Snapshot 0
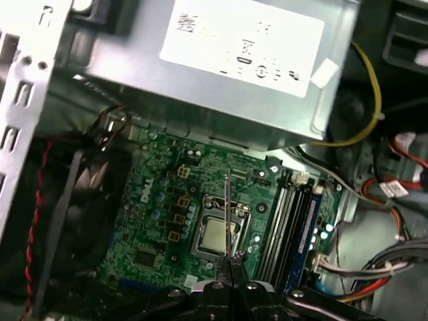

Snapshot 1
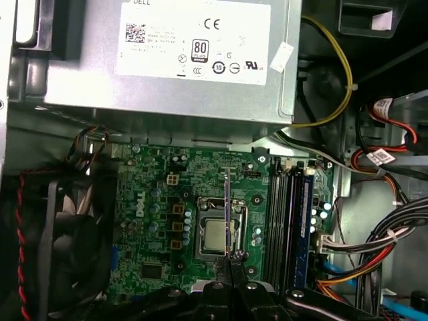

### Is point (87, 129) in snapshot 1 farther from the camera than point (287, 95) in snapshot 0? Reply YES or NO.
YES

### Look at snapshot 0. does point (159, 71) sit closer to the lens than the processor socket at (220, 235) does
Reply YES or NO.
YES

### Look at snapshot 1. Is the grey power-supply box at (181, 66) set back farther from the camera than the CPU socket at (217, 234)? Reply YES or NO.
NO

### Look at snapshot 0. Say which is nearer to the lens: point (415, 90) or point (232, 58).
Point (232, 58)

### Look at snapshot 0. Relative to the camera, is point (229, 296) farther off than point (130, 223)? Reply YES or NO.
NO

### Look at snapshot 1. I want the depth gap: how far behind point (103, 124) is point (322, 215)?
6.8 centimetres

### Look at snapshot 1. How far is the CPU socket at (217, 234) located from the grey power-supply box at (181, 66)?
18.4 centimetres

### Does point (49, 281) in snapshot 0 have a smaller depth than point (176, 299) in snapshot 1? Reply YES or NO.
NO

